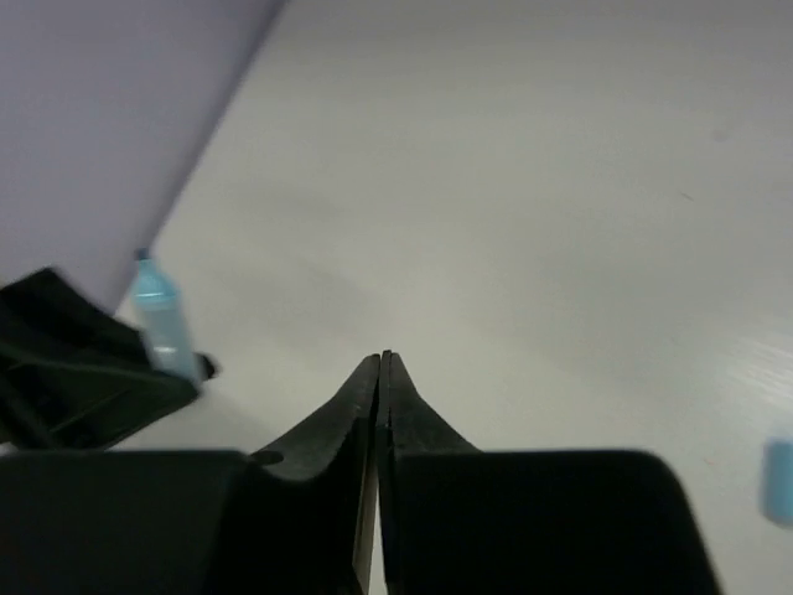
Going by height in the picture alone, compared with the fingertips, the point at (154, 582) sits lower.
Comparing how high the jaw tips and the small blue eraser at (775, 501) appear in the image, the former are higher.
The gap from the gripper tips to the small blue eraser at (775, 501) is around 25.4 centimeters.
